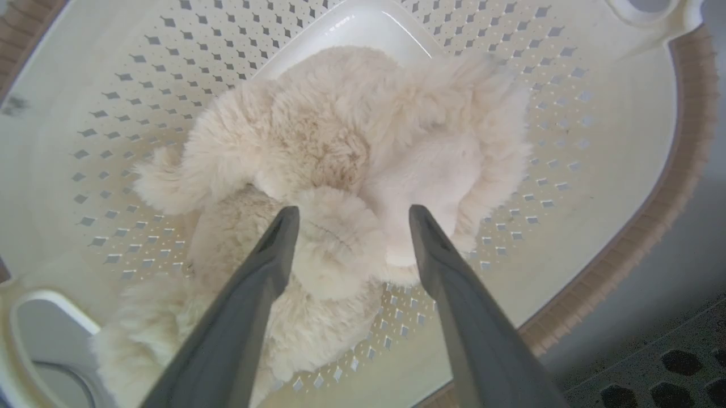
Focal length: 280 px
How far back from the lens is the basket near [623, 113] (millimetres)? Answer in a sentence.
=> Along the camera's viewing axis, the basket near [623, 113] is 134 mm out.
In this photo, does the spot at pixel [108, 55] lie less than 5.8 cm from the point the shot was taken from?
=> No
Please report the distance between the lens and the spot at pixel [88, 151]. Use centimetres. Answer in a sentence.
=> The distance between the lens and the spot at pixel [88, 151] is 15.3 cm.
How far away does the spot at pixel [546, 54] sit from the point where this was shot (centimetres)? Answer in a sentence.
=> The z-distance from the camera to the spot at pixel [546, 54] is 16.3 cm.
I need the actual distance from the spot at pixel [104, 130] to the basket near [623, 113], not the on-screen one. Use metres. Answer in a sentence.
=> The spot at pixel [104, 130] and the basket near [623, 113] are 0.284 m apart.
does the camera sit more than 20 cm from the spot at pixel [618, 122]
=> No
